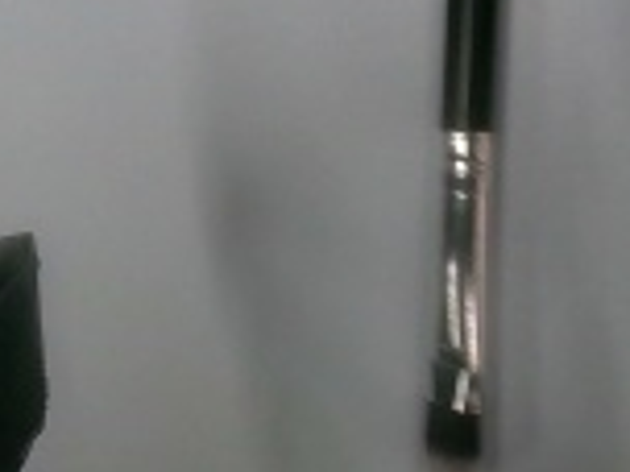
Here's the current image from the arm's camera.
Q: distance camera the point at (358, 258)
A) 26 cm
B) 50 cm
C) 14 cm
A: C
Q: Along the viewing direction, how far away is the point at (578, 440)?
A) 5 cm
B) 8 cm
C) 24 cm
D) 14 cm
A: D
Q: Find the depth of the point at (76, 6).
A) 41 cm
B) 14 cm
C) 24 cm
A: B
